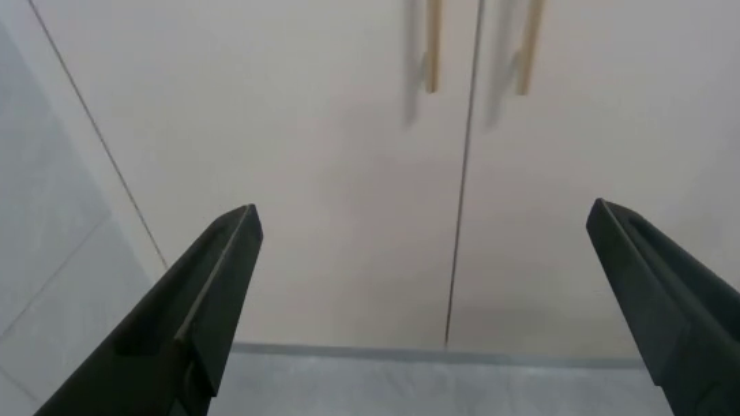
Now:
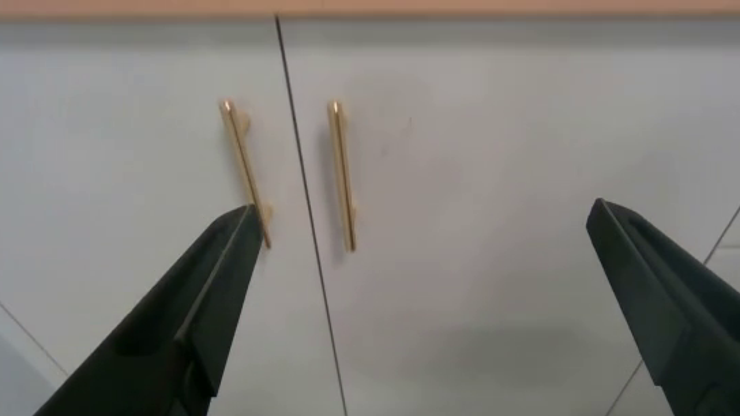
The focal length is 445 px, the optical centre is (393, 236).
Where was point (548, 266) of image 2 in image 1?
[721, 121]
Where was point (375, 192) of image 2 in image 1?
[569, 19]
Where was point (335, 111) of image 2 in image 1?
out of view
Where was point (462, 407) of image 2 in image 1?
[574, 316]
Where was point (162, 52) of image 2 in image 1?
out of view
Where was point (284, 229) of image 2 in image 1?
[457, 71]
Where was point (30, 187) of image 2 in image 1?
[205, 15]
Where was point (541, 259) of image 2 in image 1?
[717, 112]
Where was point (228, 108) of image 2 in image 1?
out of view
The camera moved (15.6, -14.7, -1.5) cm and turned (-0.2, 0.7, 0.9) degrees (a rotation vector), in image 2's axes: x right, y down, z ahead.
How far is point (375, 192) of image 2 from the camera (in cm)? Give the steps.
In image 1: (569, 19)
Lens distortion: small
Without the rotation = (569, 19) rotated by (0.2, -0.7, -0.9) degrees = (560, 15)
Shift in x = 560 − 375 = 185 px
Pixels from centre = 560 − 393 = 167 px
Depth = (focal length × move right − pixels from centre × move ahead) ÷ shift = (445 × 15.6 − 167 × (-1.5)) ÷ 185 = (6942 − (-250.5)) ÷ 185 = 7192.5 ÷ 185 = 38.9 cm
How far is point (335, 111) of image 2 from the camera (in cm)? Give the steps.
In image 1: out of view, so can't triangulate
Depth by eye ≈ 32.7 cm
